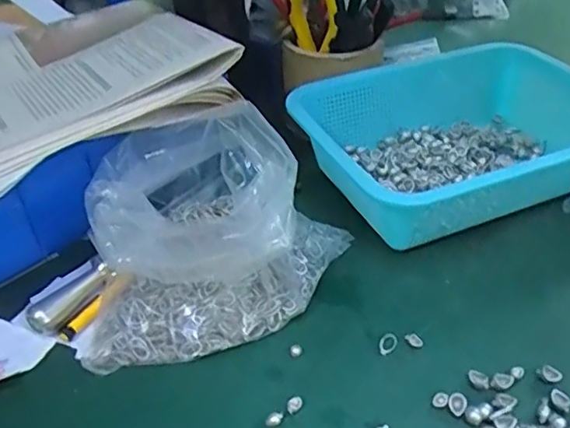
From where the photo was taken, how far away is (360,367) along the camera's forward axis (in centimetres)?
37.5

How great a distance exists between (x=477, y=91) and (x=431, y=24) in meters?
0.252

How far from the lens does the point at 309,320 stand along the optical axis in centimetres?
40.8

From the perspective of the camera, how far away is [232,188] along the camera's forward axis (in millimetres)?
424

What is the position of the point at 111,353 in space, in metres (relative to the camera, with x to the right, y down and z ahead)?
(-0.110, 0.089, 0.386)

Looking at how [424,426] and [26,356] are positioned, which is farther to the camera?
[26,356]

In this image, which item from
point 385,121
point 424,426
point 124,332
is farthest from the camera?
point 385,121

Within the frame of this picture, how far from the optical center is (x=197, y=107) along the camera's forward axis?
17.82 inches

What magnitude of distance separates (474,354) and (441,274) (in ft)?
0.258

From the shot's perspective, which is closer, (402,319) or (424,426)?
(424,426)

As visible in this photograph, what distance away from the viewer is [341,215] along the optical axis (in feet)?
1.643

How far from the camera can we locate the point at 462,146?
1.800 feet

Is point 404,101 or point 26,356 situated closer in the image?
point 26,356

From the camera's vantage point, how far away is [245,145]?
16.91 inches

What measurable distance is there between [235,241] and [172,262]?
0.053 metres

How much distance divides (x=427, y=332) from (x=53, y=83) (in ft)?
0.992

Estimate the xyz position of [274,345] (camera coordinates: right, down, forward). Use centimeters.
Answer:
(-0.7, 8.7, 39.4)

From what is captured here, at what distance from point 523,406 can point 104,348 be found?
0.853 feet

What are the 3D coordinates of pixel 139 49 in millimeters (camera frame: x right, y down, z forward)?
(-106, -120, 443)

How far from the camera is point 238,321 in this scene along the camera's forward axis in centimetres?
39.6

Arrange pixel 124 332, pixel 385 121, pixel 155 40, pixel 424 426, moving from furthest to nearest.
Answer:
pixel 385 121 → pixel 155 40 → pixel 124 332 → pixel 424 426

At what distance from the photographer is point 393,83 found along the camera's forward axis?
1.868ft

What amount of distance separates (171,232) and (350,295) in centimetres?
13.8
